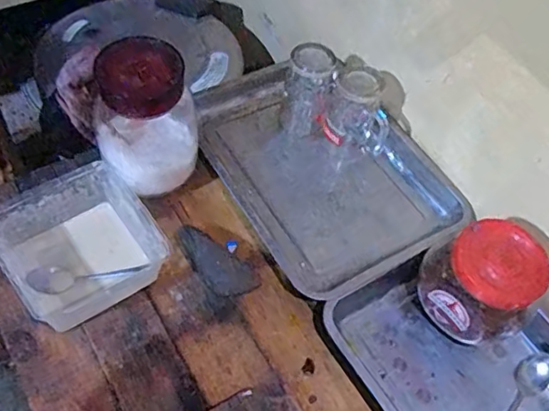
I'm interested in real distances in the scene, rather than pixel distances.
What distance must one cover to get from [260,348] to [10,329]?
0.980 ft

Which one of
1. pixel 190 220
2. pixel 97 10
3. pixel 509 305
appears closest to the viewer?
pixel 509 305

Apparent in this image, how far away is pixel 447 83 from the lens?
72.1 centimetres

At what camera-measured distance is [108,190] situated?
2.360 ft

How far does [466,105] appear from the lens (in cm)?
71.5

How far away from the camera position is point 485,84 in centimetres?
67.3

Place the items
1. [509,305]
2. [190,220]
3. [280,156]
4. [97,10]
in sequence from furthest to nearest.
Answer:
1. [97,10]
2. [280,156]
3. [190,220]
4. [509,305]

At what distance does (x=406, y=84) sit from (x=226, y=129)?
27.6cm

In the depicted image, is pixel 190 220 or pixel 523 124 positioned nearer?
pixel 523 124

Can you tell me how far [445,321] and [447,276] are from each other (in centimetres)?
6.0

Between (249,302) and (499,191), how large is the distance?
352 millimetres

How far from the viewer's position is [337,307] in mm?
691

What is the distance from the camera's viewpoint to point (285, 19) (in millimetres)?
1097

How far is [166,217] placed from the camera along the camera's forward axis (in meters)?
0.74

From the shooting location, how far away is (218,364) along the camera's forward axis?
2.154 ft

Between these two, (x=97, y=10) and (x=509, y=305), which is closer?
(x=509, y=305)

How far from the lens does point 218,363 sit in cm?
65.7

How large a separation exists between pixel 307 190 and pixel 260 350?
0.790 ft

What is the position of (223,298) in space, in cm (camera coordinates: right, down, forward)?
(-6.5, 11.7, 68.7)

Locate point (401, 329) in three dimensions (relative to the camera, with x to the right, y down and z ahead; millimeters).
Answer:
(161, 157, 697)

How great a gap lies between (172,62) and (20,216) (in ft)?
0.88

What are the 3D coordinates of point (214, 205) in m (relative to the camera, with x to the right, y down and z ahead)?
(-0.084, 0.000, 0.762)
